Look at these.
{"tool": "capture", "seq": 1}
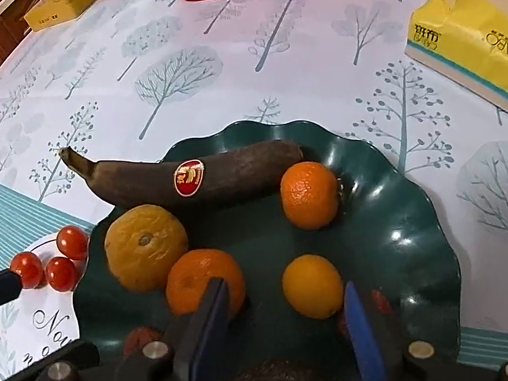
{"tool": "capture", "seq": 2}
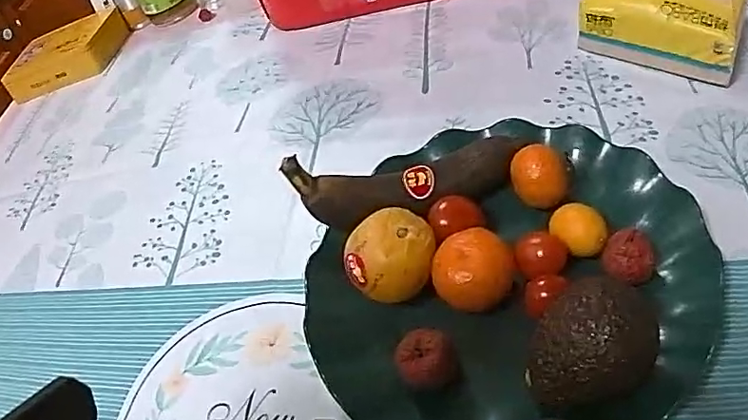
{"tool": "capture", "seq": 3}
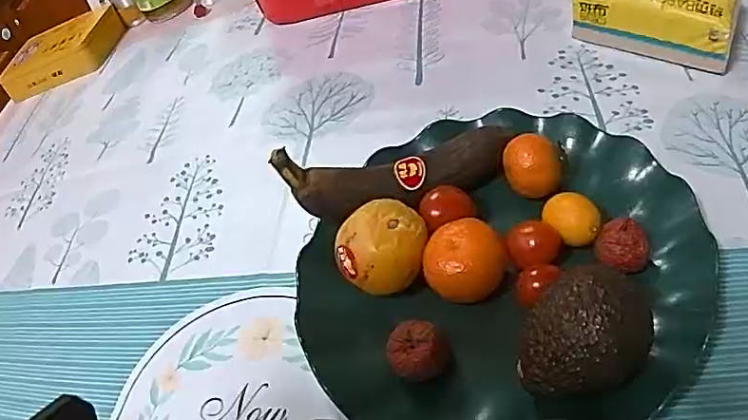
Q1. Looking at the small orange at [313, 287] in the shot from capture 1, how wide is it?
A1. Best guess: 3.1 cm.

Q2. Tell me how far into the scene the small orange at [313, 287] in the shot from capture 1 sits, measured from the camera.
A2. Close to 16.7 cm.

